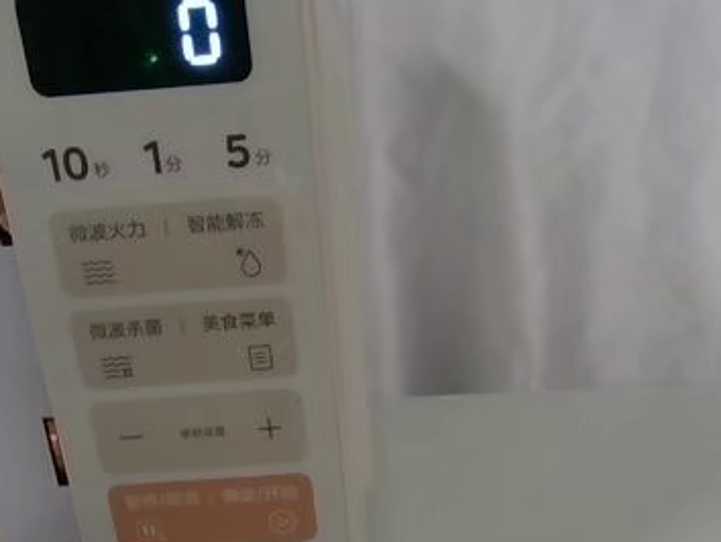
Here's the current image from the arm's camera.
Measure the spot at 68,463 to the spot at 719,485, straight line. Report lengths in inches. -> 12.1 in
dist the spot at 544,151 to the spot at 139,428 (inches)? -> 15.2 in
How far away from the viewer does the spot at 68,463 sit (inches)? -> 8.9 in
Could you estimate how far the spot at 453,382 is from the camera (inches)? -> 23.0 in
In terms of depth, which comes first from the camera: the spot at 119,353 or the spot at 544,151? -> the spot at 119,353
